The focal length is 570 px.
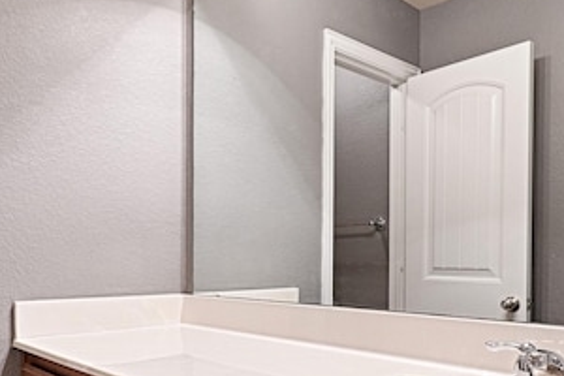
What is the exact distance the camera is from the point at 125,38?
69.1 inches

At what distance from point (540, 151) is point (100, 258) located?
1165 mm

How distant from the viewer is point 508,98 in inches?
45.7

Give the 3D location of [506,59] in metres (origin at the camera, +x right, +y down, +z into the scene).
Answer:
(0.43, -0.24, 1.18)

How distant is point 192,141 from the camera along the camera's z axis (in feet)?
6.08

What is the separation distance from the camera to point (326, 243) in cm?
146

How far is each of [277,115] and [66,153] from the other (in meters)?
0.60

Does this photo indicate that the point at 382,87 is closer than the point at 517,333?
No

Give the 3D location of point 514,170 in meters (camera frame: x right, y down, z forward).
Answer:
(0.44, -0.03, 1.14)

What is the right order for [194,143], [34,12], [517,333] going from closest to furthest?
[517,333], [34,12], [194,143]

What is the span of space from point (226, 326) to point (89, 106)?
0.75 m

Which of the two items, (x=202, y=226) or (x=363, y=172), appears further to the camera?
(x=202, y=226)

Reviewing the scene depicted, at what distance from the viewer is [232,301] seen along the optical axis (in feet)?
5.36

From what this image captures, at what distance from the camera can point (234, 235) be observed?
1729 millimetres

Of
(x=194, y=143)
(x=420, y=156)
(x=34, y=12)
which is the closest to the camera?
(x=420, y=156)

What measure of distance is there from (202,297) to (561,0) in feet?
3.88

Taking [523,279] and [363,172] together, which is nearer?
[523,279]

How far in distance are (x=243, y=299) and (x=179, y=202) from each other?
43 cm

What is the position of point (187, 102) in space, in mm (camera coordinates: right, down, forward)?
(-315, -273, 1888)

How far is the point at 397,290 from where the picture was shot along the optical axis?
4.19ft

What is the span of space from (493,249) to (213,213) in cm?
90

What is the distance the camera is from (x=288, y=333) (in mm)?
1475

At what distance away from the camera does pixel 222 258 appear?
1736 mm
